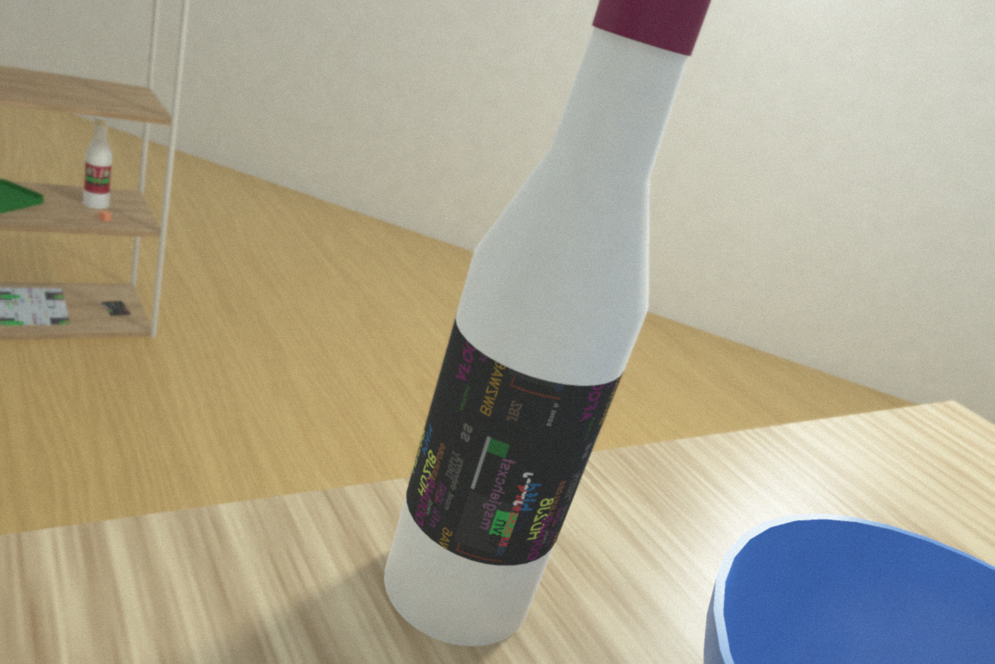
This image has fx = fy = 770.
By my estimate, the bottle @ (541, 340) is 0.8 ft from the camera.
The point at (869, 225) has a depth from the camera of 10.0 ft.
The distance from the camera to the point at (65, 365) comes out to 6.2 ft.
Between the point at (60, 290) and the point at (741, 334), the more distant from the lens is the point at (741, 334).
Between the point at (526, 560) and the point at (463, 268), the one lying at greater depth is the point at (463, 268).
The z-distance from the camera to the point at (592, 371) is 0.8 ft.
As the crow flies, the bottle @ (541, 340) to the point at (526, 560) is 0.3 ft.
